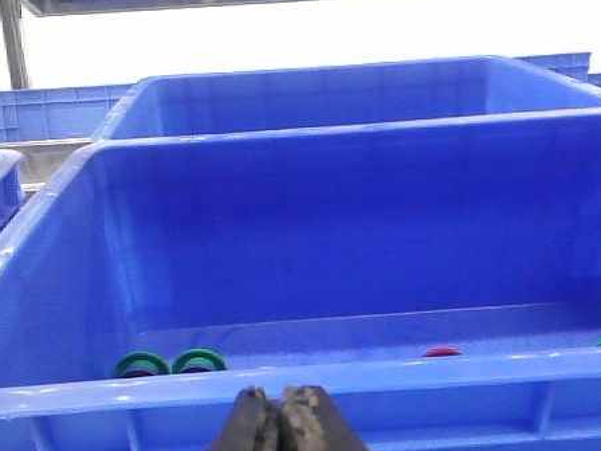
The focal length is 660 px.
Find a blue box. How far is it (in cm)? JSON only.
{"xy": [274, 99], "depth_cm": 79.4}
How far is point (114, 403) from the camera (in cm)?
19.9
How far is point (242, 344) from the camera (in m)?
0.52
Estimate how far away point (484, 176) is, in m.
0.50
